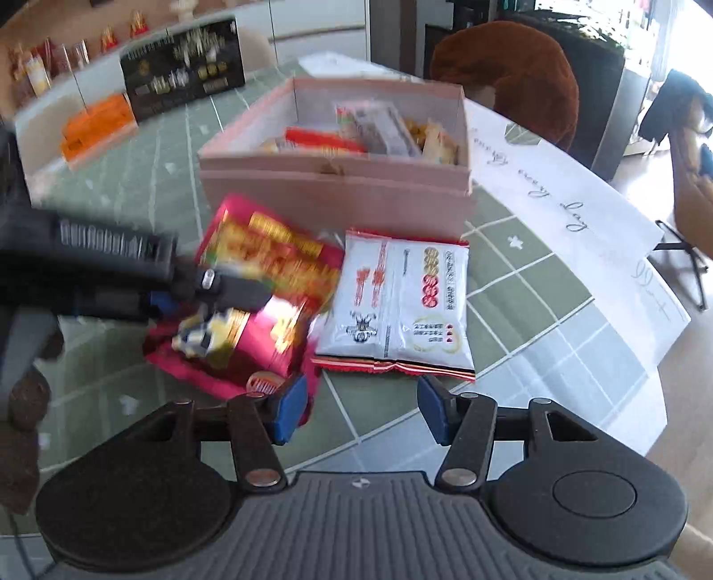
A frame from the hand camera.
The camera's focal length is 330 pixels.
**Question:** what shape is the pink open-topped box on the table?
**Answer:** rectangular

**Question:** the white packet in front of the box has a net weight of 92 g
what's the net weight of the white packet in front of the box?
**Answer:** 92 g

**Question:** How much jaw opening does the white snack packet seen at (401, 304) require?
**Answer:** approx. 8.0 cm

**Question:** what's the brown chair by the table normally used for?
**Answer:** It's used for sitting on.

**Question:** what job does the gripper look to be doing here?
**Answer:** It seems to be sorting snack packets into or out of a box on the table.

